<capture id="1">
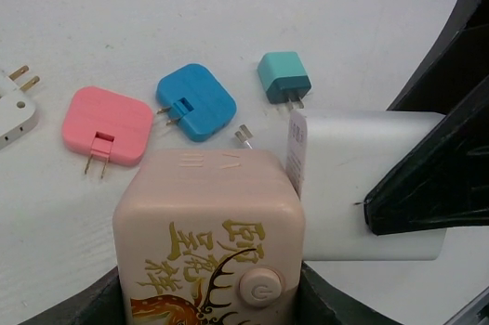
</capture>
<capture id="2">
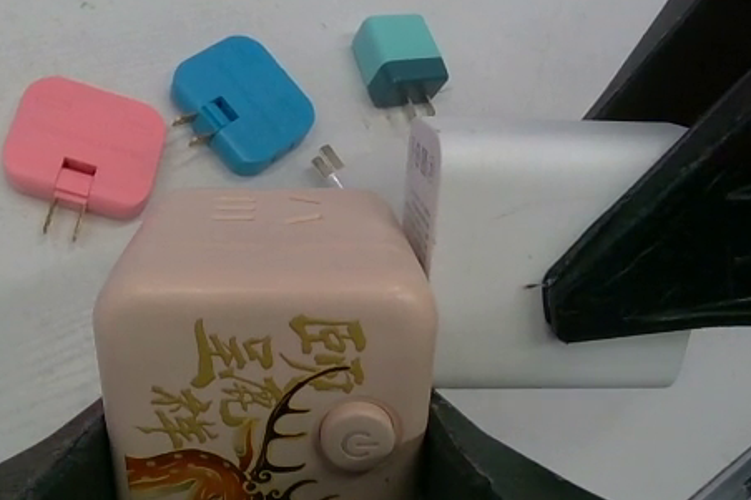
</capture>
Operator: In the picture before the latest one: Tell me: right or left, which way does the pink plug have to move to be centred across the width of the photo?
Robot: right
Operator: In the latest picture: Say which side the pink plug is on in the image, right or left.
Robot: left
